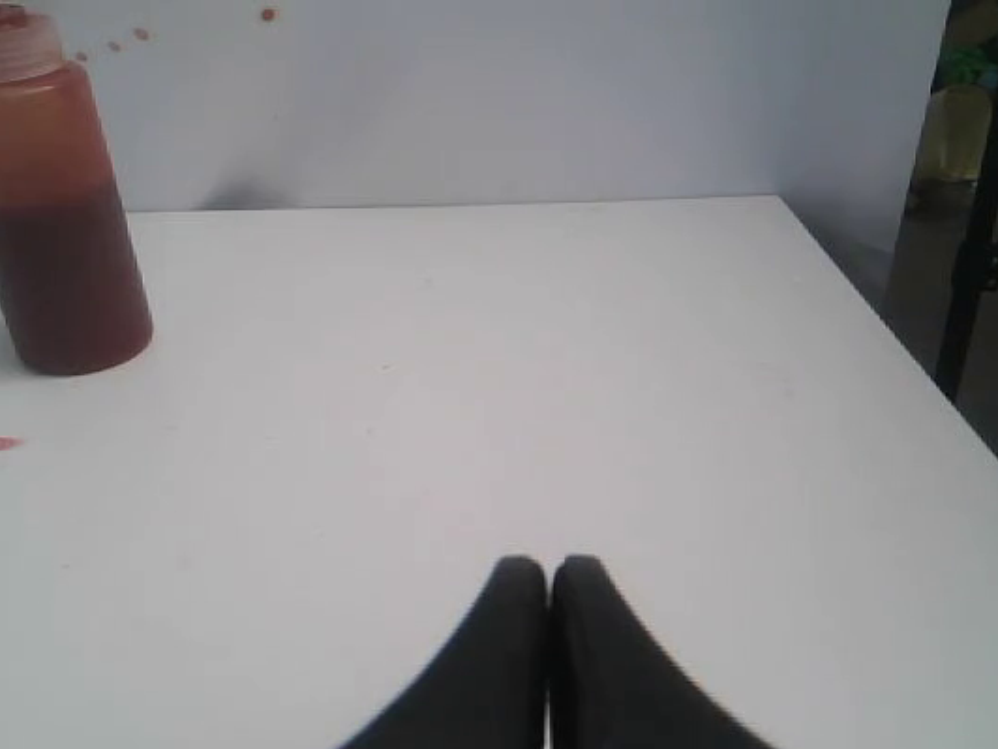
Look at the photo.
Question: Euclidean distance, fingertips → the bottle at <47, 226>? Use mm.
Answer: 434

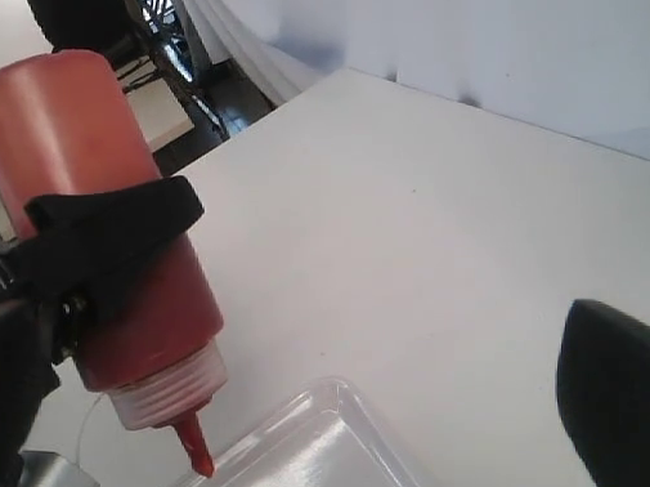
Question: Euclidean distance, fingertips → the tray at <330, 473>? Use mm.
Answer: 297

